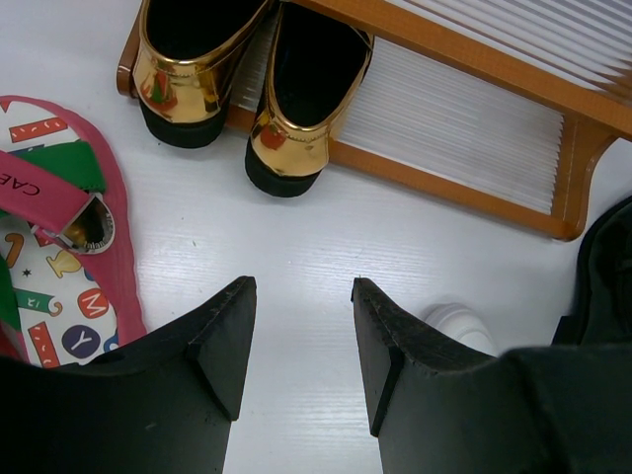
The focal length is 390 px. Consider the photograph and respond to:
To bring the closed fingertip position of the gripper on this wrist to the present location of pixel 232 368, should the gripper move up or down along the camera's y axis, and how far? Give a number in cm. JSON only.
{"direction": "down", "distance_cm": 2.1}

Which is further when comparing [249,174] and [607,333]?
[607,333]

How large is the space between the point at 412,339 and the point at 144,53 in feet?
0.872

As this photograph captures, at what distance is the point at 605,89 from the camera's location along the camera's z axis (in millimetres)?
411

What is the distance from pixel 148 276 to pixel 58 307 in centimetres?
7.3

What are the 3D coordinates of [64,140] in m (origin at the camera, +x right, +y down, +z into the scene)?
(-0.207, -0.083, 0.311)

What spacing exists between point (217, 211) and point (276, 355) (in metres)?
0.147

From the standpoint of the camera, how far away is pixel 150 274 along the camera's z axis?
34.6 cm

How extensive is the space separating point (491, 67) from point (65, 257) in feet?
1.145

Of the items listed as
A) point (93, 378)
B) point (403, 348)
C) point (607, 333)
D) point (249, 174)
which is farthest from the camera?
point (607, 333)

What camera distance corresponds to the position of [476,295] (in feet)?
1.377

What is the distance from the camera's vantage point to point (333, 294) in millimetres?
383

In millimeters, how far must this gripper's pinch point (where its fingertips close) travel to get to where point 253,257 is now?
227

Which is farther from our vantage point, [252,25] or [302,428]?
[302,428]

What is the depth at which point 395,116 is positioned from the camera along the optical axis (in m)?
0.417

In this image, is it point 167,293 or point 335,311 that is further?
point 335,311

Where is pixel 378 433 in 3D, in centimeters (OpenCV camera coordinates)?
(1.5, 4.8, 9.6)

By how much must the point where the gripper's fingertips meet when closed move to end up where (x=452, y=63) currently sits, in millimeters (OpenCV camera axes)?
(100, -142, 120)

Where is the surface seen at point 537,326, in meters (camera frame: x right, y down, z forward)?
(0.247, 0.095, 0.433)

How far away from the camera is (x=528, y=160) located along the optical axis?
17.82 inches

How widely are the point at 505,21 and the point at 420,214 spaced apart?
0.739 feet

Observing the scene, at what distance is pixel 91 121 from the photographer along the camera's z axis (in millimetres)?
349

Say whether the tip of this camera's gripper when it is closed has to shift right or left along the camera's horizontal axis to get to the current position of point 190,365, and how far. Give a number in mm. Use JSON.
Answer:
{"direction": "left", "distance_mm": 20}

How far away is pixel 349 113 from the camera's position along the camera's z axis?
403 millimetres

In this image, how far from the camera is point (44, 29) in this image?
13.79 inches

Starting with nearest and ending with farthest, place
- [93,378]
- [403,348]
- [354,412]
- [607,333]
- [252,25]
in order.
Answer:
[93,378]
[403,348]
[252,25]
[354,412]
[607,333]

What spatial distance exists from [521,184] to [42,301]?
1.591ft
